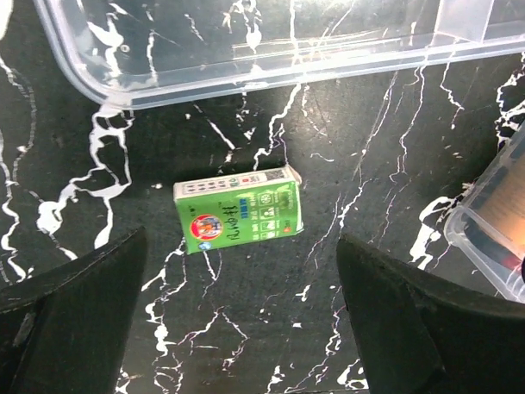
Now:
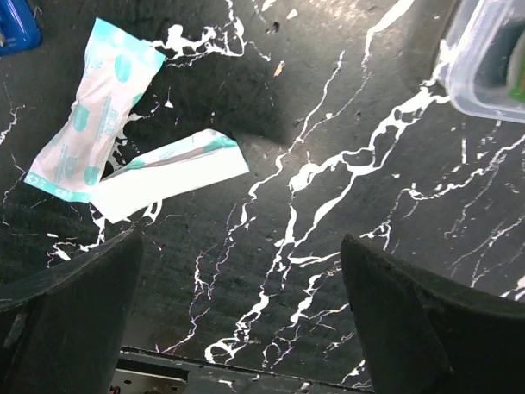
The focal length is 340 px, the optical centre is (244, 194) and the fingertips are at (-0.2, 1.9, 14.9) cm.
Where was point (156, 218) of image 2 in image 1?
out of view
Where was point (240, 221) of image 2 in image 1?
[20, 276]
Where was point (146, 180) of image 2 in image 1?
out of view
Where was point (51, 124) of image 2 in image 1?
out of view
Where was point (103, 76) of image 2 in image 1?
out of view
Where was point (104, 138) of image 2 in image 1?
out of view
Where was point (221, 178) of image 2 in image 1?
out of view
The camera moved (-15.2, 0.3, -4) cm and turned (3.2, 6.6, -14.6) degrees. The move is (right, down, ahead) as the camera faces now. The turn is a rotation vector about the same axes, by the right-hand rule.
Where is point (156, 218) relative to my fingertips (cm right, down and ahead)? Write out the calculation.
Same point in image 1: out of view, so can't triangulate
Estimated depth: about 20.1 cm
Right of the camera = (x - centre x) * depth / focal length = (156 - 244) * 20.1 / 340 = -5.2 cm
Down from the camera = (y - centre y) * depth / focal length = (218 - 194) * 20.1 / 340 = 1.4 cm
From the fingertips = (right, down, depth) - fingertips = (-5.2, 1.4, 20.1) - (-0.2, 1.9, 14.9) = (-5.0, -0.5, 5.2) cm
Between the fingers? no
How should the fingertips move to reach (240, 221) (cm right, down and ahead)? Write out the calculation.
Same point in image 1: (20, 276)
Lens distortion: small
Without the rotation = (20, 276) rotated by (-3.2, -6.6, 14.6) degrees = (-62, 234)
Parallax in x = -62 - 240 = -302 px
Pixels from centre = -62 - 244 = -306 px
Depth = (focal length * move right - pixels from centre * move ahead) / parallax = (340 * (-15.2) - (-306) * (-4)) / (-302) = (-5168 - 1224) / (-302) = -6392 / (-302) = 21.2 cm
Right of the camera = (x - centre x) * depth / focal length = (240 - 244) * 21.2 / 340 = -0.2 cm
Down from the camera = (y - centre y) * depth / focal length = (221 - 194) * 21.2 / 340 = 1.7 cm
From the fingertips = (right, down, depth) - fingertips = (-0.2, 1.7, 21.2) - (-0.2, 1.9, 14.9) = (0.0, -0.2, 6.3) cm
Between the fingers? no
